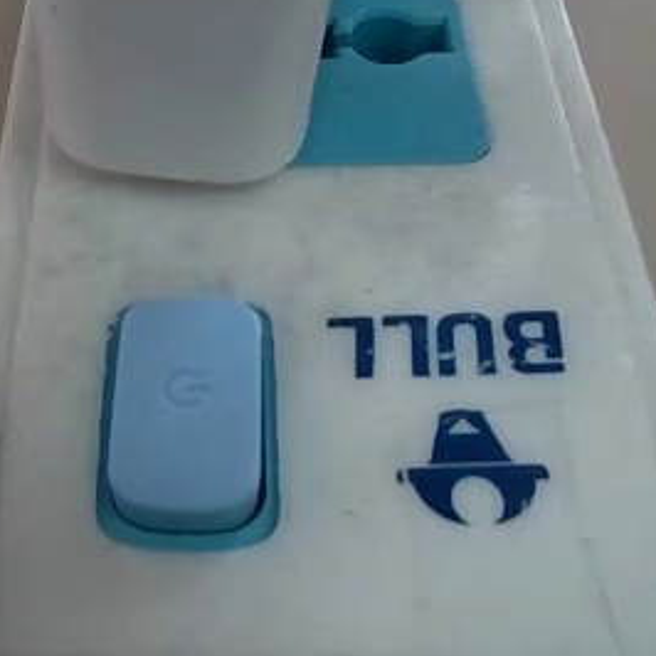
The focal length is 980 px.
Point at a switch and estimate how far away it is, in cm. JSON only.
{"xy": [186, 373], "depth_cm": 7.4}
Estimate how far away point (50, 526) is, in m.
0.070
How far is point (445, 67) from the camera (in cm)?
9.4
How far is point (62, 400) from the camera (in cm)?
7.5
